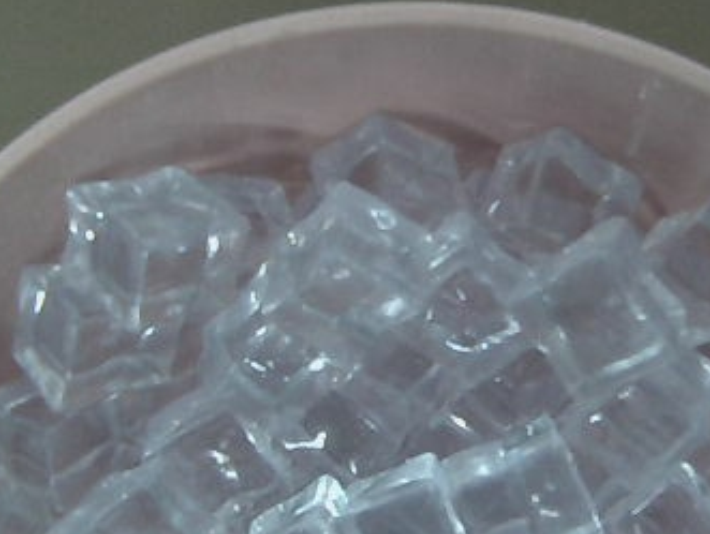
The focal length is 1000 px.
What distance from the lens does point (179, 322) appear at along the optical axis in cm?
19.4

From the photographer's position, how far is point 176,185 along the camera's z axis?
0.631 ft

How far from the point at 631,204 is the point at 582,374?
34 mm

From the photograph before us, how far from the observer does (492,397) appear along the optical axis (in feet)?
0.628

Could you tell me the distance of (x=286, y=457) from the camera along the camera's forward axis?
0.199 metres

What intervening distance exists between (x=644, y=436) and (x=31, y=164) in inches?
4.73

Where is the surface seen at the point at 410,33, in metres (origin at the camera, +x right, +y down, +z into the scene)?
(0.009, -0.038, 0.162)

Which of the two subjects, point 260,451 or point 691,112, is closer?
point 691,112

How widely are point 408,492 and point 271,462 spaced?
2.9 centimetres

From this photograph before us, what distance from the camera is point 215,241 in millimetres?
194

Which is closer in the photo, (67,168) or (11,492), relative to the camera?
(67,168)

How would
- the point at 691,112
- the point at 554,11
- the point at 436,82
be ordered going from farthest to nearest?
the point at 554,11
the point at 436,82
the point at 691,112

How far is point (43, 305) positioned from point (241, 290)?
0.035 metres

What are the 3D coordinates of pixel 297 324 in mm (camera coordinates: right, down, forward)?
(-11, 11, 192)

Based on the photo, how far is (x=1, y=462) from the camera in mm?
197

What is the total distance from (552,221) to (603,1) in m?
0.086

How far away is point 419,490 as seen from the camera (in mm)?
189

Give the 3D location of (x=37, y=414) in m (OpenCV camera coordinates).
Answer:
(-0.059, 0.028, 0.192)

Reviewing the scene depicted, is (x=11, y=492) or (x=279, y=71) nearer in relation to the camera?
(x=279, y=71)

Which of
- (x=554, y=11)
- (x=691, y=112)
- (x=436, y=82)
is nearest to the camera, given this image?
(x=691, y=112)

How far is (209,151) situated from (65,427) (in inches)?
2.28

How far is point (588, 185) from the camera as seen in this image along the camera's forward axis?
0.189 meters

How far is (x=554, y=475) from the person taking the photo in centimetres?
18.8
